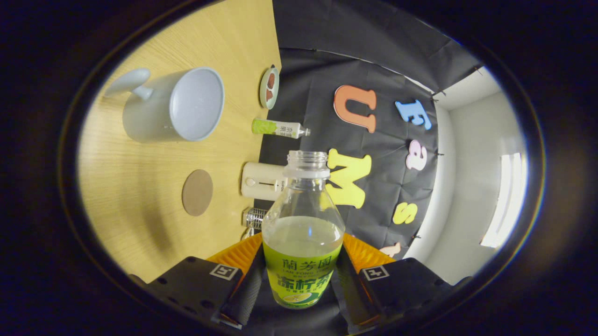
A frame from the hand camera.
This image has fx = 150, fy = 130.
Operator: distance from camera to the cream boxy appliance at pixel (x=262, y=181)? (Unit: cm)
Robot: Close to 45.8 cm.
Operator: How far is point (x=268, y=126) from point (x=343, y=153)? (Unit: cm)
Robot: They're about 45.2 cm apart.
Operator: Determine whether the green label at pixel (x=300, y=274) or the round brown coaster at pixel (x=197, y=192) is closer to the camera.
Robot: Pretty sure it's the green label.
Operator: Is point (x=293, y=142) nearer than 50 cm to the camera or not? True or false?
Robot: False
